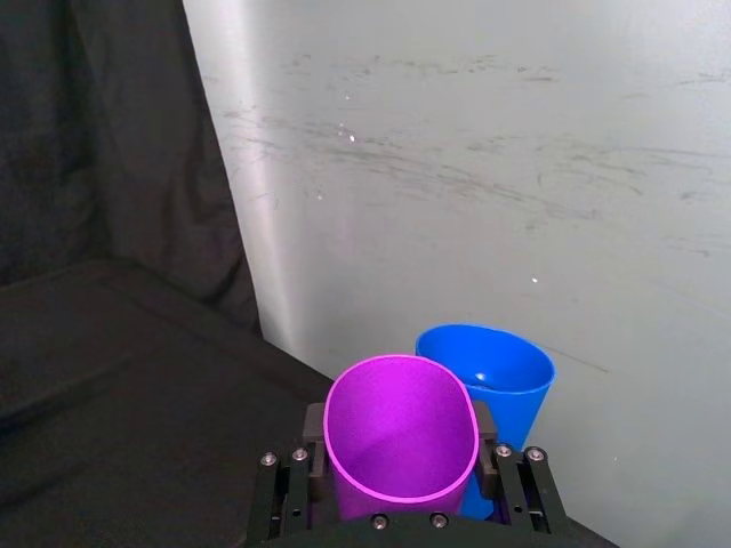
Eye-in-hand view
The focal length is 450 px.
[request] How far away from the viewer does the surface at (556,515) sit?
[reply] 11.9 cm
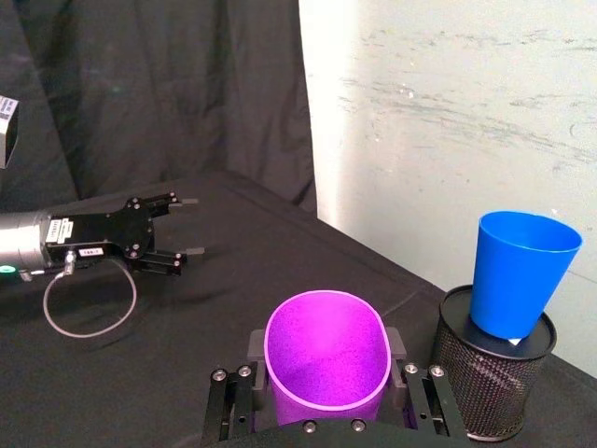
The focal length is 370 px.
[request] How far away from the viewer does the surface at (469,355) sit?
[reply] 27.1 cm
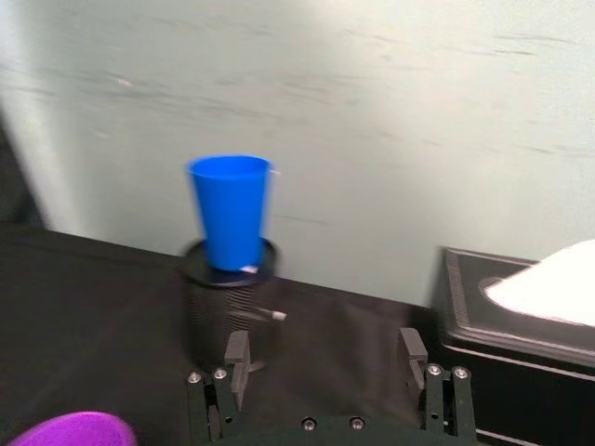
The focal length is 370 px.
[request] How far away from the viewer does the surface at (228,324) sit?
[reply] 29.4 cm
